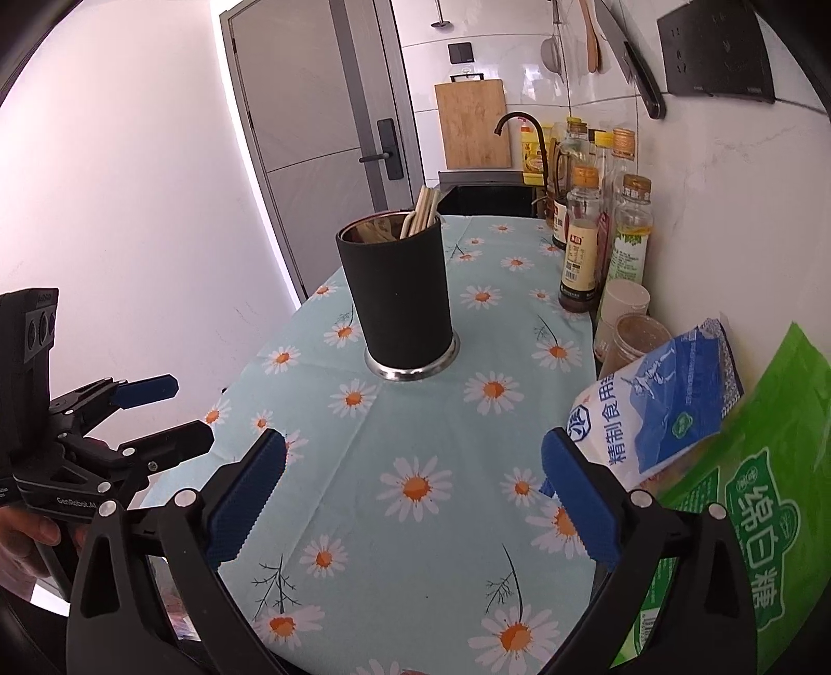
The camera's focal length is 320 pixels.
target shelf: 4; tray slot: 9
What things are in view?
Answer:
A black cylindrical holder, a floral tablecloth, bottles, jars, food bags, a cutting board, a faucet, hanging utensils, a door and grippers.
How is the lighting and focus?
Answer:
The scene is brightly lit and mostly clear, with wide-angle distortion and dark corners.
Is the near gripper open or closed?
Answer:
The near gripper is open, with its blue-padded jaws wide apart.
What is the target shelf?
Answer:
Shelf 4
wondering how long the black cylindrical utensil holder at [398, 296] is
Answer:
0.194 m
